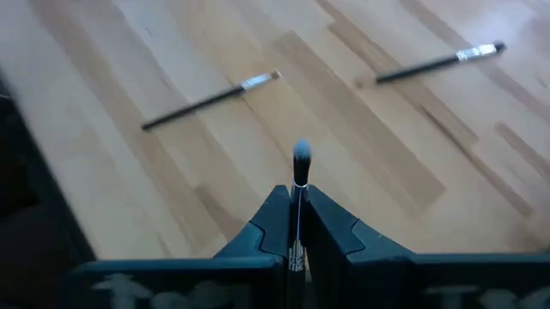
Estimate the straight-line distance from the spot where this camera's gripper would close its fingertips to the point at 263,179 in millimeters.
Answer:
144

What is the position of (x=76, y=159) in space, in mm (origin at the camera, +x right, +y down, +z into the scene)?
(-187, 7, 264)

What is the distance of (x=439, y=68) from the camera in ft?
0.91

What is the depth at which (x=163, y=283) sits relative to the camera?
0.03m

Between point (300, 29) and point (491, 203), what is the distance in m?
0.24

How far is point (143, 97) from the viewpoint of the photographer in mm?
280

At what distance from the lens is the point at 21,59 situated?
30.0cm

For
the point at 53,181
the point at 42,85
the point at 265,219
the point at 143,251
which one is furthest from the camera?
the point at 42,85

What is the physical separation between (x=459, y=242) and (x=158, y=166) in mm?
269

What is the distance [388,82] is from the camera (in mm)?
275

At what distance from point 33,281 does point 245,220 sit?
0.19m

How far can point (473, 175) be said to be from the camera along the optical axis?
245 millimetres

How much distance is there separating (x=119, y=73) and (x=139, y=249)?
0.18 meters

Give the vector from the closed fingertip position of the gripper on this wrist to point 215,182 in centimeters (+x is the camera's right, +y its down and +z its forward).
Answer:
(-6.3, 0.8, 14.3)

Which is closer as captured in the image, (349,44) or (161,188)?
(161,188)

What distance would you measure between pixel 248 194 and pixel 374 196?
0.360 ft

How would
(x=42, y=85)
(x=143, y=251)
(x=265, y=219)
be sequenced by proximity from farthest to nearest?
(x=42, y=85) → (x=143, y=251) → (x=265, y=219)

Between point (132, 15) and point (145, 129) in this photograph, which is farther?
point (132, 15)

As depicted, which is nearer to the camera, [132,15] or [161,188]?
[161,188]

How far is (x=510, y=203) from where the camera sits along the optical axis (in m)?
0.24

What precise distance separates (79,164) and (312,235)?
0.862 feet

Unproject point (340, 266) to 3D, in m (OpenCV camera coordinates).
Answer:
(0.015, 0.026, 0.064)

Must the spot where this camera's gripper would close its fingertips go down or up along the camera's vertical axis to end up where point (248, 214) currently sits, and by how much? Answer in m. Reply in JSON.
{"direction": "down", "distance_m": 0.035}

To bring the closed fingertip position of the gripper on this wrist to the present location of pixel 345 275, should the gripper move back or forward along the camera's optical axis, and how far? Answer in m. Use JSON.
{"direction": "back", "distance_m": 0.048}

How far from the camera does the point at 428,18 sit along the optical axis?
0.29m

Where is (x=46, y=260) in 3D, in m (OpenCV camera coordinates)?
(-0.195, 0.093, 0.239)

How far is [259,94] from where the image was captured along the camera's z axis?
0.28m
